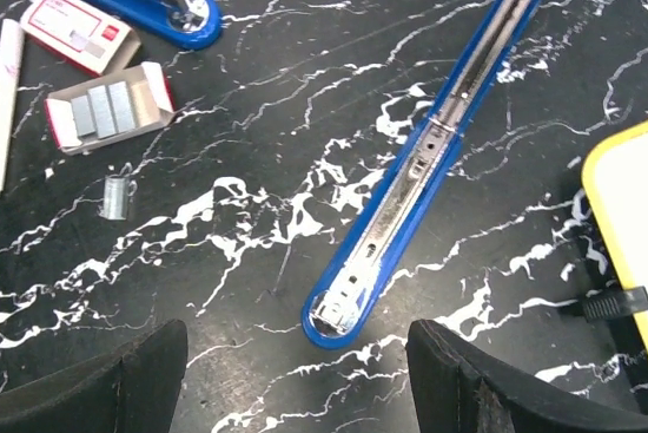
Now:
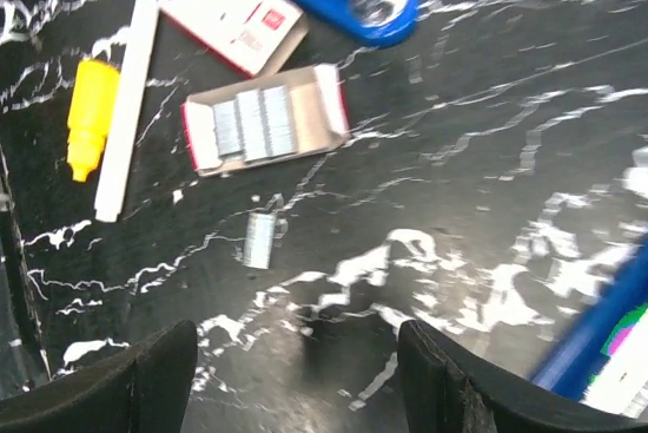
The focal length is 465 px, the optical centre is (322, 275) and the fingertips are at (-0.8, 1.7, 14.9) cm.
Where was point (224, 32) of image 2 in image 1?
[73, 45]
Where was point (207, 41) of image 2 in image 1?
[62, 52]
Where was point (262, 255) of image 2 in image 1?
[119, 209]
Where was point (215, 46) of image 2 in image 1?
[68, 56]
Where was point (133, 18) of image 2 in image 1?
[1, 40]
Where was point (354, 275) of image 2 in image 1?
[190, 215]
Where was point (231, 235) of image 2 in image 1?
[94, 197]
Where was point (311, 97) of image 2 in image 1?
[145, 87]
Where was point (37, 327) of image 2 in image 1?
out of view
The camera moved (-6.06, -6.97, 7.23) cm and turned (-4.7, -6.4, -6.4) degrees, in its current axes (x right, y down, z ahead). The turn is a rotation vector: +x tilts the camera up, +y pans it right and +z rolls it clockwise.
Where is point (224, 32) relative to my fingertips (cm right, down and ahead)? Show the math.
Same point in image 1: (73, 45)
Lens distortion: small
With the camera's turn undone = (73, 45) rotated by (4.7, 6.4, 6.4) degrees = (155, -15)
Shift in x = 155 - 224 = -69 px
Pixels from centre = 155 - 322 = -167 px
Depth = (focal length · move right - pixels from centre · move ahead) / shift = (465 · (-6.06) - (-167) · 7.23) / (-69) = (-2817.9 - (-1207.41)) / (-69) = -1610.49 / (-69) = 23.3 cm
Right of the camera ≈ -5.0 cm
Down from the camera ≈ -12.3 cm
Offset = (right, down, depth) - fingertips = (-5.0, -12.3, 23.3) - (-0.8, 1.7, 14.9) = (-4.2, -14.0, 8.4) cm
Between the fingers? no
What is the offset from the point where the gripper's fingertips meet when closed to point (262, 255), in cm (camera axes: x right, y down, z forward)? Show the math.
Same point in image 1: (119, 209)
Lens distortion: small
With the camera's turn undone = (119, 209) rotated by (4.7, 6.4, 6.4) degrees = (186, 154)
Shift in y = 154 - 255 = -101 px
Pixels from centre = 154 - 275 = -121 px
Depth = (focal length · move down - pixels from centre · move ahead) / shift = (465 · (-6.97) - (-121) · 7.23) / (-101) = (-3241.05 - (-874.83)) / (-101) = -2366.22 / (-101) = 23.4 cm
Right of the camera = (x - centre x) · depth / focal length = (262 - 322) · 23.4 / 465 = -3.0 cm
Down from the camera = (y - centre y) · depth / focal length = (255 - 275) · 23.4 / 465 = -1.0 cm
Offset = (right, down, depth) - fingertips = (-3.0, -1.0, 23.4) - (-0.8, 1.7, 14.9) = (-2.2, -2.7, 8.5) cm
Between the fingers? no
